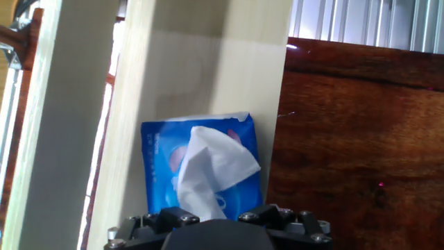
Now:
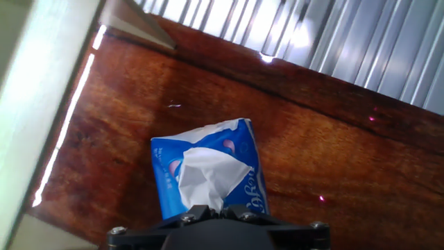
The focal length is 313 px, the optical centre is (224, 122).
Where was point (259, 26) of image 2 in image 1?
[353, 21]
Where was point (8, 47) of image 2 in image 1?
[209, 77]
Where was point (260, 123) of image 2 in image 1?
[379, 113]
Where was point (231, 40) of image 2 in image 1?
[328, 39]
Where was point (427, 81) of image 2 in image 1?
out of view
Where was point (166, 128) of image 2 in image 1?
[284, 139]
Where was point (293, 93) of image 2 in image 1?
[404, 77]
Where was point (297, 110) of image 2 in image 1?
[412, 93]
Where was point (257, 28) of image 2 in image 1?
[351, 22]
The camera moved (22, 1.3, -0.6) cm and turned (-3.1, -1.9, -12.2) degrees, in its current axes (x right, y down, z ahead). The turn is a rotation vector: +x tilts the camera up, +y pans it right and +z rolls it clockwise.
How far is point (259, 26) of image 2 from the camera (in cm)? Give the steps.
In image 1: (353, 21)
Lens distortion: small
With the camera's turn undone = (353, 21) rotated by (3.1, 1.9, 12.2) degrees = (389, 32)
Parallax in x = 389 − 259 = 130 px
Pixels from centre = 389 − 224 = 165 px
Depth = (focal length × move right − pixels from centre × move ahead) / parallax = (313 × 22 − 165 × (-0.6)) / 130 = (6886 − (-99)) / 130 = 6985 / 130 = 53.7 cm
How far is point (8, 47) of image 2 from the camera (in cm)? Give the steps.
In image 1: (209, 77)
Lens distortion: small
With the camera's turn undone = (209, 77) rotated by (3.1, 1.9, 12.2) degrees = (231, 59)
Parallax in x = 231 − 8 = 223 px
Pixels from centre = 231 − 224 = 7 px
Depth = (focal length × move right − pixels from centre × move ahead) / parallax = (313 × 22 − 7 × (-0.6)) / 223 = (6886 − (-4.2)) / 223 = 6890.2 / 223 = 30.9 cm
